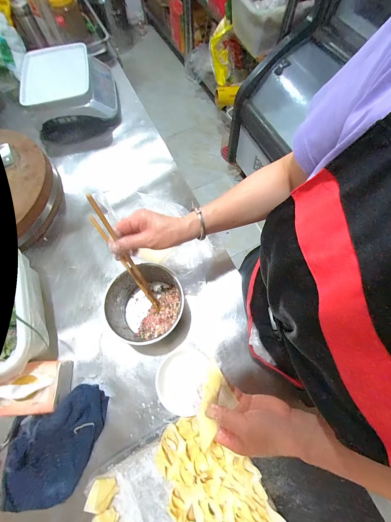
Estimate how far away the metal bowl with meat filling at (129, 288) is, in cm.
48.5
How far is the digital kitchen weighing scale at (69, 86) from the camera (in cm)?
67.8
